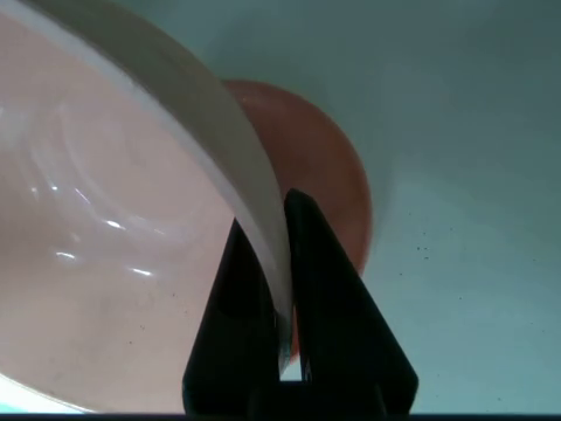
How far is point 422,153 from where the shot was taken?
17.8 cm

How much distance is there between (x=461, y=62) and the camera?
0.193 m

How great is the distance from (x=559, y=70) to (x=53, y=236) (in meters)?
0.238

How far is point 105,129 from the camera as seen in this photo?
0.133 metres

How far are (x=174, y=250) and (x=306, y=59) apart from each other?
0.128 meters

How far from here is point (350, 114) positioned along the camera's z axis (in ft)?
0.636

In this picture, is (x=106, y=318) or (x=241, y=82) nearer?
(x=106, y=318)

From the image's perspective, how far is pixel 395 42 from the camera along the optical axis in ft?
0.670

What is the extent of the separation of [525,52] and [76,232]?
8.83 inches

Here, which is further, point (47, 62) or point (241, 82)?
point (241, 82)

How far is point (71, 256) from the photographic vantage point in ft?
0.515

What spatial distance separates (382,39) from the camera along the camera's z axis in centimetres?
20.7

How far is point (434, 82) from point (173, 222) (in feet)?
0.464

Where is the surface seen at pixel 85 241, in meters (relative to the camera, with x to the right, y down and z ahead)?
(-0.084, 0.013, 0.156)

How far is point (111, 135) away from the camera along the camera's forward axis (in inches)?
5.29

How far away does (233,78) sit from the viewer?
0.216m

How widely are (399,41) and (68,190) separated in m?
0.178

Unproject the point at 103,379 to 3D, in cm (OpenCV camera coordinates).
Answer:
(-7.1, 6.8, 14.7)

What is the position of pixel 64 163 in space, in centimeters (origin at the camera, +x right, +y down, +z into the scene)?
(-8.4, -1.8, 14.1)

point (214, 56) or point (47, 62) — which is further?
point (214, 56)

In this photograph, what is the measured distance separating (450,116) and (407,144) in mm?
24
